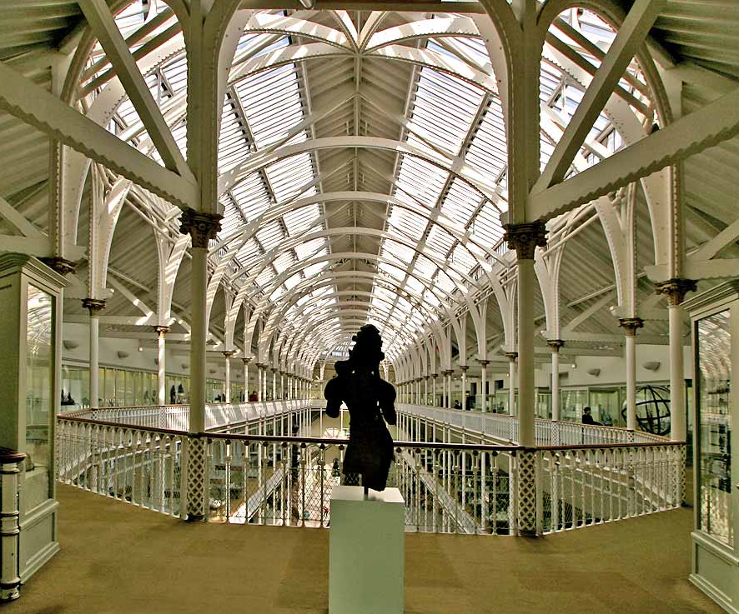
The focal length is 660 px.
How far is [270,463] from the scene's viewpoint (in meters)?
31.9

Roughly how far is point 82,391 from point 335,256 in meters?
12.9

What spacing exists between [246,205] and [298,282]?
14366 mm

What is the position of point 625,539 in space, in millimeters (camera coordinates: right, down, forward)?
(3098, 2808, 8034)

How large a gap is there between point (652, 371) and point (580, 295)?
12.1 ft

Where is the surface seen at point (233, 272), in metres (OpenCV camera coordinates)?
(-6.34, -1.64, 30.76)

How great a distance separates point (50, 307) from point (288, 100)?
1384cm

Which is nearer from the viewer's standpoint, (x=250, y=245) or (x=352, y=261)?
(x=250, y=245)

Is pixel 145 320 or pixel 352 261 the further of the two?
pixel 352 261

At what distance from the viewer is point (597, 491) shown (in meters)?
16.7

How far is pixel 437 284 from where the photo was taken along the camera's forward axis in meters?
34.0

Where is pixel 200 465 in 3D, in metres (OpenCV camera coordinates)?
(-2.22, 2.09, 8.77)

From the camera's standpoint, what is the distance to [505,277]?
24.8m

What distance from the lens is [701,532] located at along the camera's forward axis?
6054mm

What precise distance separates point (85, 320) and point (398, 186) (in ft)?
38.1

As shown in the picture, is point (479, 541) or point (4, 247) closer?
point (479, 541)

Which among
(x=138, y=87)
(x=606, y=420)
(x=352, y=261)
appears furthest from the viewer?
(x=352, y=261)

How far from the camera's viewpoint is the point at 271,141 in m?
21.0

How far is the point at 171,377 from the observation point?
36232mm

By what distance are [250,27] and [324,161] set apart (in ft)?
37.2

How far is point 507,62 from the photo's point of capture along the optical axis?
914 cm

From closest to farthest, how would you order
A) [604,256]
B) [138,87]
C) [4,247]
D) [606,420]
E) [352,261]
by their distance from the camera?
[138,87], [4,247], [604,256], [606,420], [352,261]

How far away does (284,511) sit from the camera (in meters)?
8.27
